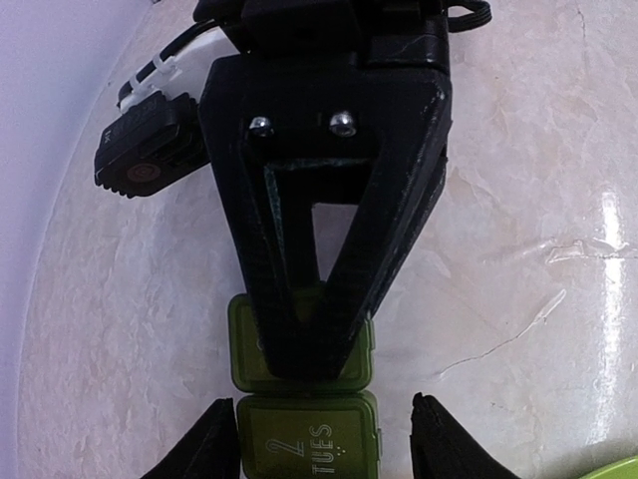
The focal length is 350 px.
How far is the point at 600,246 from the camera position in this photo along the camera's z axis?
13.9 centimetres

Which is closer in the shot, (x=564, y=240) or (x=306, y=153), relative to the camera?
(x=306, y=153)

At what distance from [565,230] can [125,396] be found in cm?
32.6

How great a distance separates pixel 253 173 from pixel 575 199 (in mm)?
164

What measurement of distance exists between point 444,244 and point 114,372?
0.897 ft

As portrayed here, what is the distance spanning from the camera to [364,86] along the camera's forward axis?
3.13 inches

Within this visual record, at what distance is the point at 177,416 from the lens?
21.1 centimetres

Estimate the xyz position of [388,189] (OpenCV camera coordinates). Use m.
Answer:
(0.015, -0.011, 0.077)

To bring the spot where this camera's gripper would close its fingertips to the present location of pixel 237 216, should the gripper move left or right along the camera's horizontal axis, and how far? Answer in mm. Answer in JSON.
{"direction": "left", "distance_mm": 22}

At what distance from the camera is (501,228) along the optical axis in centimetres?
16.5

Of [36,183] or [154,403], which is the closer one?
[154,403]

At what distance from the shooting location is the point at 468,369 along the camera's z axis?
5.99 inches

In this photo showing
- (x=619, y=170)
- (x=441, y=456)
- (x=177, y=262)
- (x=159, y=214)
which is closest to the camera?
(x=441, y=456)

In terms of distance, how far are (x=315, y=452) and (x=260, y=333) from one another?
35 millimetres

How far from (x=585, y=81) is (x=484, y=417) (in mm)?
207

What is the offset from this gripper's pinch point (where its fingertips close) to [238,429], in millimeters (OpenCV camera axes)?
(-25, 3, -5)

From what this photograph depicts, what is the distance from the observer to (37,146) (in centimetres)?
39.2

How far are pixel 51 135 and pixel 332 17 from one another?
21.40 inches

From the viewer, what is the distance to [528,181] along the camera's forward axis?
0.542 feet

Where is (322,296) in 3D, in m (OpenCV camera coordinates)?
(0.001, 0.013, 0.083)

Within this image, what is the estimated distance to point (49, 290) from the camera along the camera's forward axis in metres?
0.341

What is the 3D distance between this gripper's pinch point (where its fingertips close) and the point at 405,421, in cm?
8.4

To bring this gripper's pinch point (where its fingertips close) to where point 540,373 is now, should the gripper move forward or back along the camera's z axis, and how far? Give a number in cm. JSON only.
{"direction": "forward", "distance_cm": 4.2}

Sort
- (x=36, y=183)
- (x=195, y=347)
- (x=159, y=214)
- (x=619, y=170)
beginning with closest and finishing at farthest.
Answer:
(x=619, y=170)
(x=195, y=347)
(x=159, y=214)
(x=36, y=183)

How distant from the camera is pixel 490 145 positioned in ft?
0.589

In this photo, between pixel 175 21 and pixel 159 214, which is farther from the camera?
pixel 175 21

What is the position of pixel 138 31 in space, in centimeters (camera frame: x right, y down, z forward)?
(-31.2, -35.7, 47.4)
